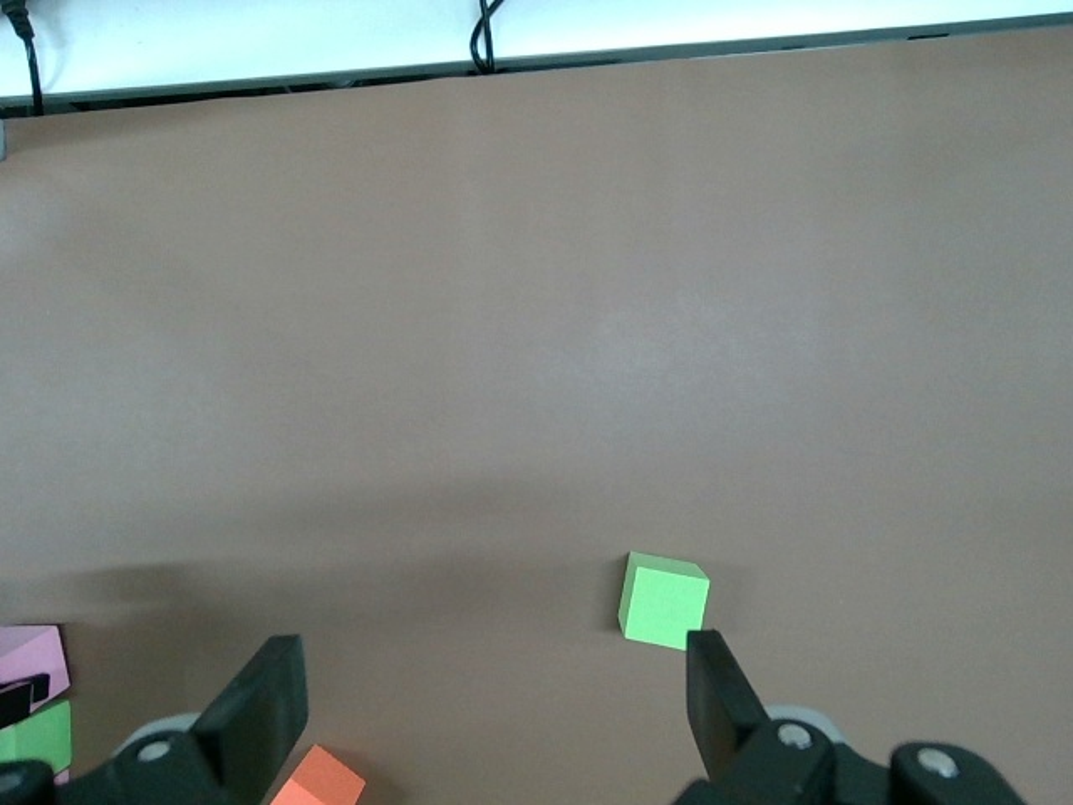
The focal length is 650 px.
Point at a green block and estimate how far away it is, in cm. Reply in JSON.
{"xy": [664, 591], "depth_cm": 52.8}
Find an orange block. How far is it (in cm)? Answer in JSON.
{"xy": [322, 780], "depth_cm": 55.4}
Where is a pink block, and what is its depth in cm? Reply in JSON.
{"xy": [31, 649], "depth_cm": 56.1}
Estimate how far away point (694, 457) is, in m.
0.583
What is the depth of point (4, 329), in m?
0.607
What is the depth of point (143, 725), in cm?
59.5
